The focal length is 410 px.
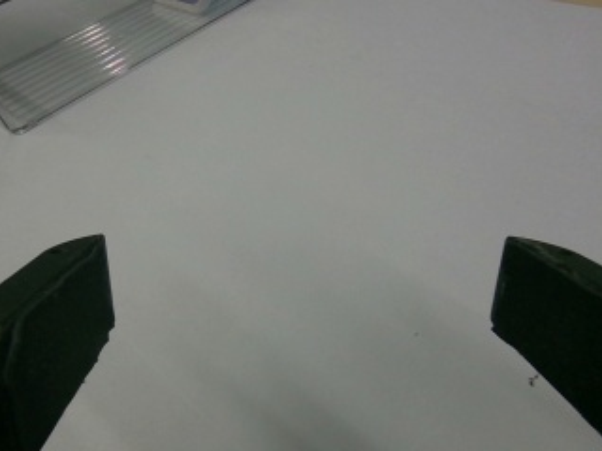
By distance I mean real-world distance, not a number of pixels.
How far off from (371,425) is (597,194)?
152 millimetres

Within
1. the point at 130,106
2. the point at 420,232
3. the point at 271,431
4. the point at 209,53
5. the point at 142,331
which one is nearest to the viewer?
the point at 271,431

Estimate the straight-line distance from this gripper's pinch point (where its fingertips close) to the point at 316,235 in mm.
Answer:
78

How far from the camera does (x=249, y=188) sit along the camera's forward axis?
0.211m

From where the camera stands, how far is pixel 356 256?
182 millimetres

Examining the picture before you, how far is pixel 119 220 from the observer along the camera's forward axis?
0.199 meters

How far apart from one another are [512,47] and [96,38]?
0.314 m

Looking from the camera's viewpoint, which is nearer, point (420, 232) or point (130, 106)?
point (420, 232)

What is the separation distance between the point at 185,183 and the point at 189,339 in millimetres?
90

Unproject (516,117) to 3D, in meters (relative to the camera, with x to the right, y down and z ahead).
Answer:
(0.119, -0.060, 0.238)

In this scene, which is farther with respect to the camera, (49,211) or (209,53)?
(209,53)

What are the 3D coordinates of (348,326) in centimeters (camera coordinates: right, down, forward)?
(1.8, 3.9, 16.2)

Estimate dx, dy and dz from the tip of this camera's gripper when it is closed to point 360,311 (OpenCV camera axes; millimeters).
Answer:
(25, 28, 53)

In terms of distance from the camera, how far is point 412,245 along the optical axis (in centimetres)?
18.5

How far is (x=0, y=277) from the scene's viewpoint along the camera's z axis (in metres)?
0.179

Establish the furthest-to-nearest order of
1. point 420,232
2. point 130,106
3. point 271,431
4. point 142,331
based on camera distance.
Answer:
point 130,106
point 420,232
point 142,331
point 271,431

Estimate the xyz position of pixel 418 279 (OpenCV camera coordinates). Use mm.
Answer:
(48, 22, 174)

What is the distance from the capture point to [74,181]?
219mm

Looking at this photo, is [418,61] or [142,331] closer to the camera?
[142,331]

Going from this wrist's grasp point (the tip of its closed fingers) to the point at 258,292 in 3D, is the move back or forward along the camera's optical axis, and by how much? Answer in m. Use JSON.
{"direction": "forward", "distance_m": 0.059}

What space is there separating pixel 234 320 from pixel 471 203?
12.2 centimetres

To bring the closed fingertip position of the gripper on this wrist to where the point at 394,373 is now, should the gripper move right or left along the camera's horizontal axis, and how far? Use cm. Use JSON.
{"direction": "right", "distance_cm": 3.4}

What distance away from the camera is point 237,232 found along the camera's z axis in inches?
7.58

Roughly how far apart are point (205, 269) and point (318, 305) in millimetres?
52

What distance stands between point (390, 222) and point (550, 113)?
124 mm

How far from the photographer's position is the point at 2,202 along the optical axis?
21.1 cm

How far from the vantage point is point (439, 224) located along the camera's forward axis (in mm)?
192
